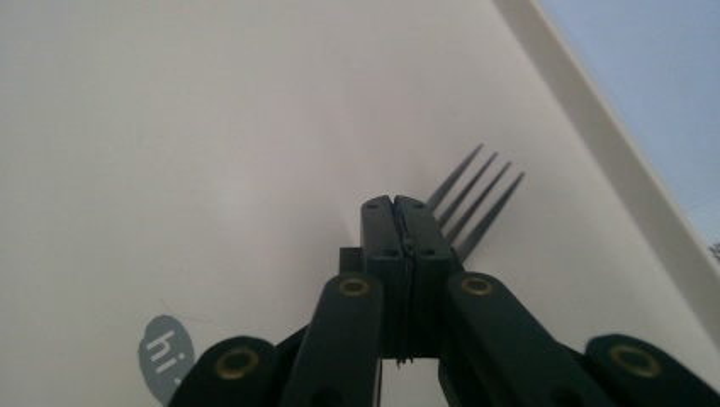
Depth comparison between the surface at (489,309) and the surface at (530,217): which is farther?
=> surface at (530,217)
From where this photo was taken, how far away is the surface at (221,131) in inches?
=> 6.0
How far does the camera sit from the fork in inches?
=> 5.6
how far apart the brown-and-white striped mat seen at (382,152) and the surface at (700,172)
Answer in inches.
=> Brown-and-white striped mat not found
